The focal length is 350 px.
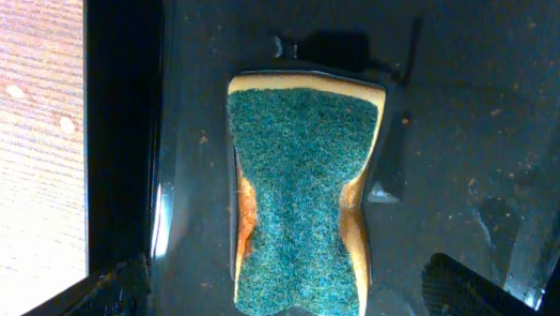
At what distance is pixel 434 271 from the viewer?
0.091 meters

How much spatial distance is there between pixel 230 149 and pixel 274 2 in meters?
0.062

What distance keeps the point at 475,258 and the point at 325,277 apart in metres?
0.073

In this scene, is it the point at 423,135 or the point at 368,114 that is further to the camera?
the point at 423,135

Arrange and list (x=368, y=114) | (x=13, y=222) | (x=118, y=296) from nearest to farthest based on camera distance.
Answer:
1. (x=118, y=296)
2. (x=368, y=114)
3. (x=13, y=222)

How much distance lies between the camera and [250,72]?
5.43 inches

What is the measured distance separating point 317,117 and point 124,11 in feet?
0.246

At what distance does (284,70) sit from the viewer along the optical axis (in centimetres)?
13.7

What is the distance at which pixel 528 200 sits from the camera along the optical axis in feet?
0.459

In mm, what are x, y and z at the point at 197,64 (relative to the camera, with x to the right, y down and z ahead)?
(-34, -38, 141)

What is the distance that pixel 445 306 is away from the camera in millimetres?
85

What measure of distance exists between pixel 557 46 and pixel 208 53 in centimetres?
13.1

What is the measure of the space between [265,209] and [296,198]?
1.2 centimetres

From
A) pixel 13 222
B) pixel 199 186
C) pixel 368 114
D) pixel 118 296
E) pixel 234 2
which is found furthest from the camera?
pixel 13 222

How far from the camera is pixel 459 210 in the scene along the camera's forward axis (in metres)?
0.145

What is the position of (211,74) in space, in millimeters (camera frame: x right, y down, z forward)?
(-28, -34, 142)

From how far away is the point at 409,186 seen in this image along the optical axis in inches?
5.70

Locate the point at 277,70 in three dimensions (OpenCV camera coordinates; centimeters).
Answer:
(-0.1, -3.5, 13.7)

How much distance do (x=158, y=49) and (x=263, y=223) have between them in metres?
0.081

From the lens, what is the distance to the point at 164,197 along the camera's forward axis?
16.0cm

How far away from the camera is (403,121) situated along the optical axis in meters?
0.138

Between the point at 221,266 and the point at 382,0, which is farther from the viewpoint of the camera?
the point at 221,266

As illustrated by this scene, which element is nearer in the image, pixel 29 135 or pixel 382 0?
pixel 382 0
